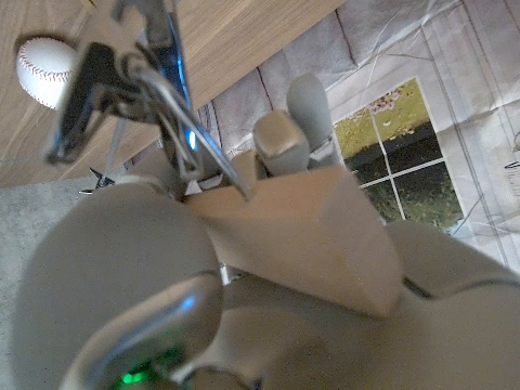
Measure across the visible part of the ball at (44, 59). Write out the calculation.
Real span ≈ 6.5 cm
Endpoints: (30, 94), (54, 39)
Span in pixels = √((54 - 30)² + (94 - 39)²) = 60 px
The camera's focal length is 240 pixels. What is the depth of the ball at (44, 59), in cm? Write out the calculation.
Distance = focal length · real span / span in pixels = 240 · 6.5 / 60 = 26.0 cm
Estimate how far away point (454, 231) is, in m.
0.36
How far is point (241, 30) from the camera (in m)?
0.40
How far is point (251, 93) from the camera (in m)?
0.57
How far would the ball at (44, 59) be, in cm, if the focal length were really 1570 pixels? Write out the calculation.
Distance = focal length · real span / span in pixels = 1570 · 6.5 / 60 = 170.1 cm
